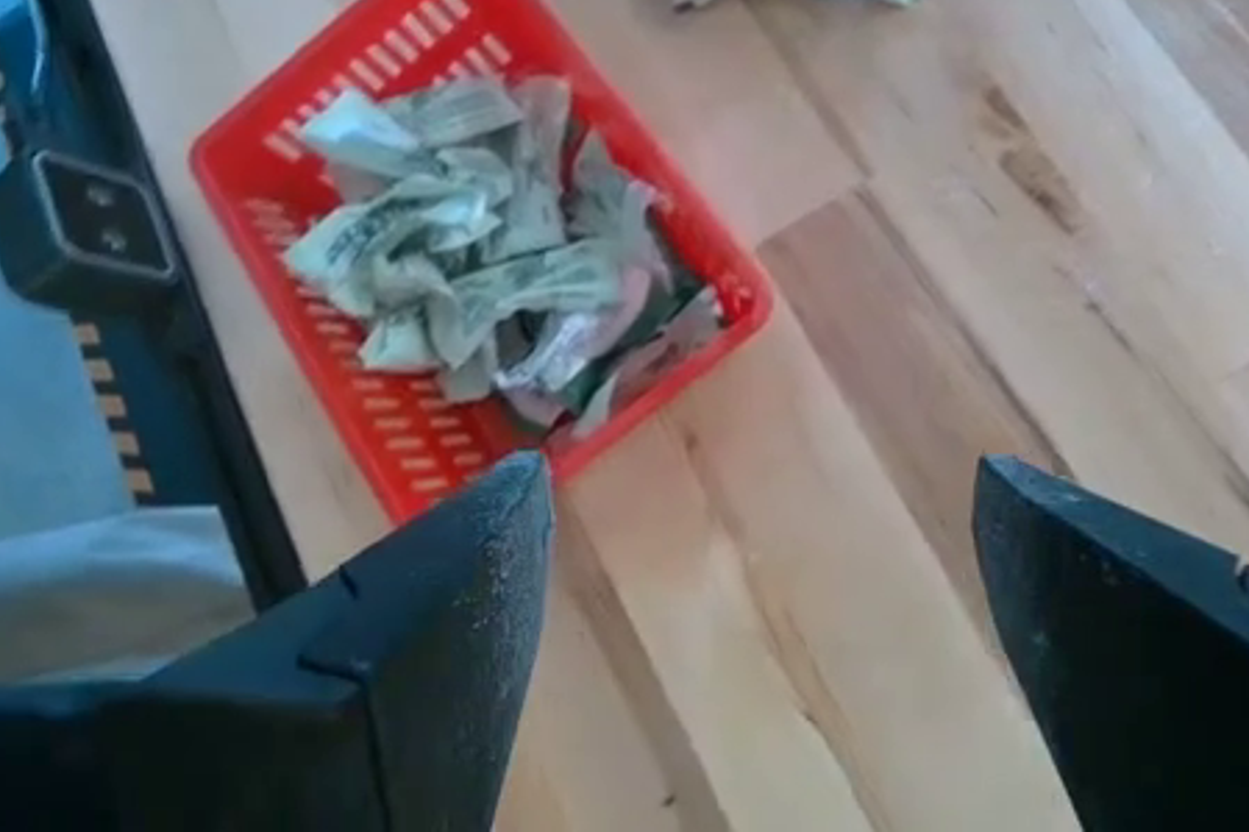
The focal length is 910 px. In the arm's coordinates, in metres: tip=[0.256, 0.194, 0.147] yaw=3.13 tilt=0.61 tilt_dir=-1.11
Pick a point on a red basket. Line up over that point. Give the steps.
Red basket: at (454, 20)
Where the gripper would land: (893, 490)
Offset right in the picture ≈ -0.125 m
Offset up in the picture ≈ 0.144 m
Picture right, in the arm's axes = (cos(yaw), sin(yaw)) = (cos(3.13), sin(3.13)) = (-1.000, 0.012)
Picture up, in the arm's axes = (-sin(yaw), cos(yaw)) = (-0.012, -1.000)
Move = offset right × picture right + offset up × picture up = -0.125 × (-1.000, 0.012) + 0.144 × (-0.012, -1.000) = (0.123, -0.145) m
Goal = tip + move = (0.256, 0.194) + (0.123, -0.145) = (0.379, 0.049) m
Length of the move = √(0.123² + (-0.145)²) = 0.190 m
Lined up to begin with (within 0.02 m)? 0.190 ≥ 0.02, so no
